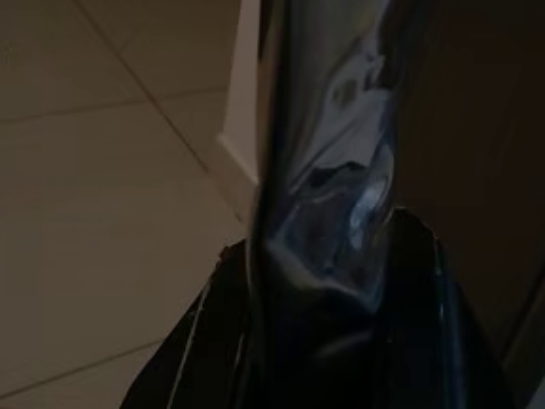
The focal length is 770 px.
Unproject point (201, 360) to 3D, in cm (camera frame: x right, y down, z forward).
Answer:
(-0.6, 1.4, 7.4)

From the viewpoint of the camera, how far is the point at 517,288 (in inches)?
31.38

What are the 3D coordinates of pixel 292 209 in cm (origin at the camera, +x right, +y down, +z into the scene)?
(0.2, 0.0, 6.5)

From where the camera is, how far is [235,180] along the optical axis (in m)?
1.184

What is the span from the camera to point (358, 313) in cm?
7.1

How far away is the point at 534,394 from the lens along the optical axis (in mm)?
822

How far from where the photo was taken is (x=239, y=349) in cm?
7.5

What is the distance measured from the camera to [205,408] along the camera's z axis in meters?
0.071

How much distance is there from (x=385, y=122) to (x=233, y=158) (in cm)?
112.5

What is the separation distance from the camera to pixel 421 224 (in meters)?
0.085

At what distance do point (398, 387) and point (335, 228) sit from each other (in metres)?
0.015

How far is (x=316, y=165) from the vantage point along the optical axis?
2.51 inches

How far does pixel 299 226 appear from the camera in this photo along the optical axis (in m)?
0.066

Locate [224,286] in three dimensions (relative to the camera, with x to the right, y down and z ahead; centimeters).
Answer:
(-0.5, 0.8, 8.1)
